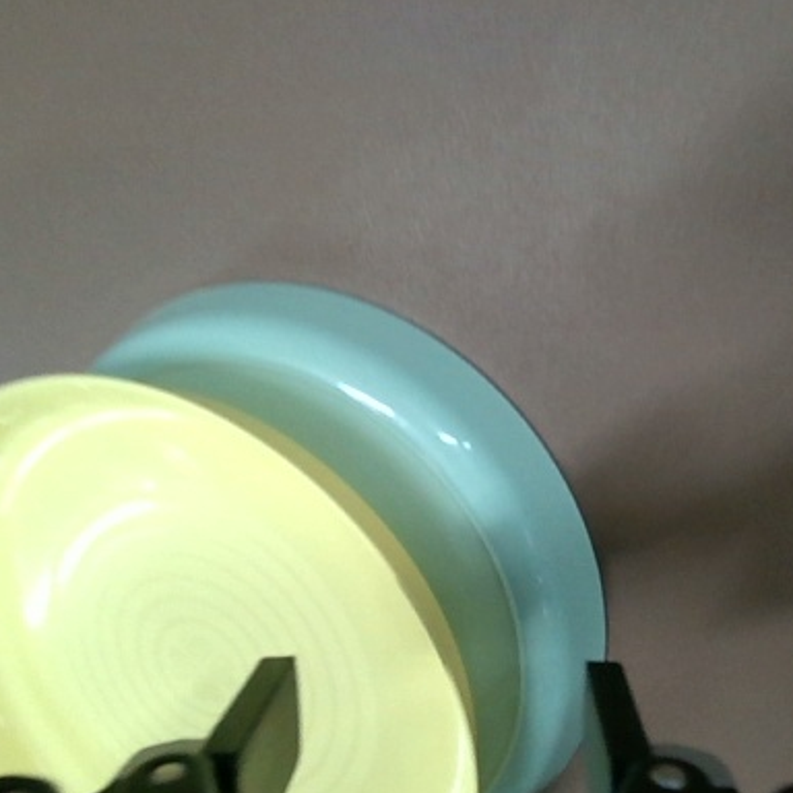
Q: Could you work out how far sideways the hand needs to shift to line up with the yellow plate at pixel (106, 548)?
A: 10 centimeters left or so.
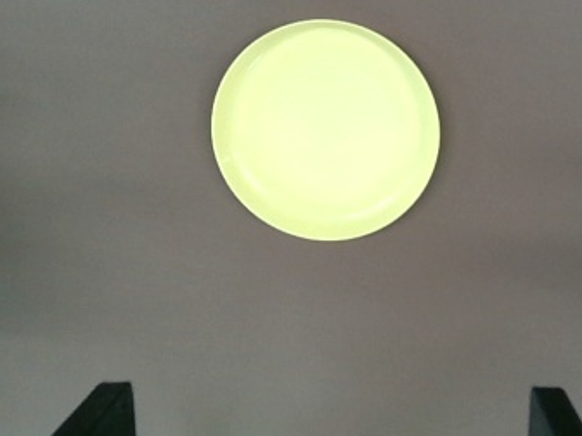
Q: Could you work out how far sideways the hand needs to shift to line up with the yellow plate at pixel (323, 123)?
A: 4 centimeters left or so.
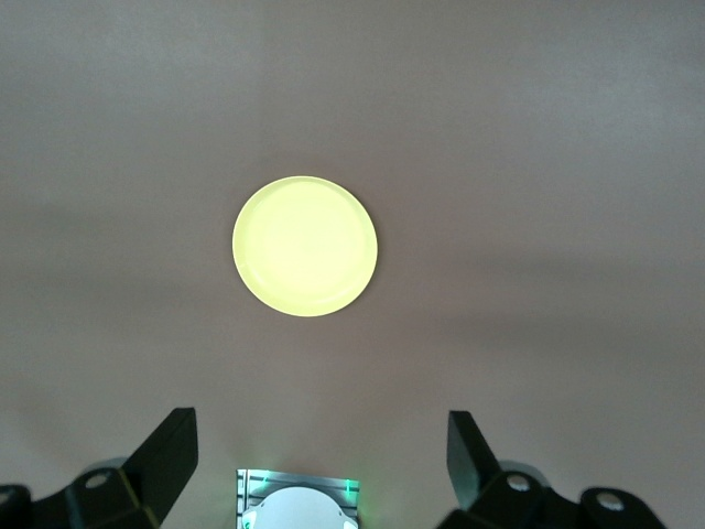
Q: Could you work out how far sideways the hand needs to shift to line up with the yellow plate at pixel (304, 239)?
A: 5 centimeters left or so.
